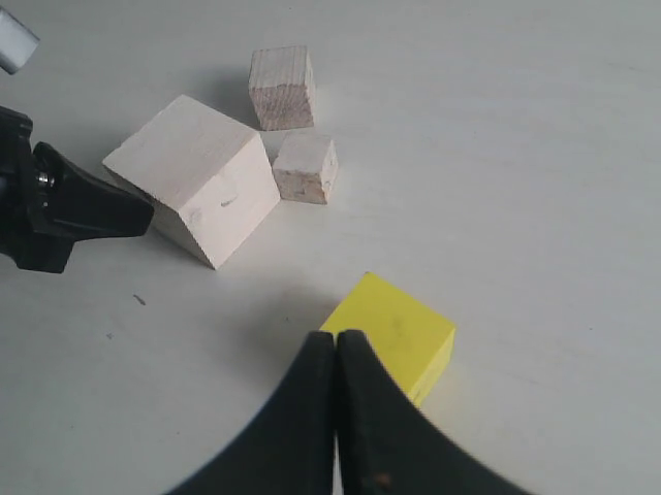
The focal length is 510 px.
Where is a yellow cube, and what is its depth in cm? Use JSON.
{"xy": [411, 339], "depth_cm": 27.5}
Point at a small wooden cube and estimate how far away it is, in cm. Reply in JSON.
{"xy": [200, 164], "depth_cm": 34.3}
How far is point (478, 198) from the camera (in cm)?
39.1
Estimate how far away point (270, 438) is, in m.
0.074
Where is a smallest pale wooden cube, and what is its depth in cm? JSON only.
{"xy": [306, 167], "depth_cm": 38.1}
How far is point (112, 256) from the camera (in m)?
0.412
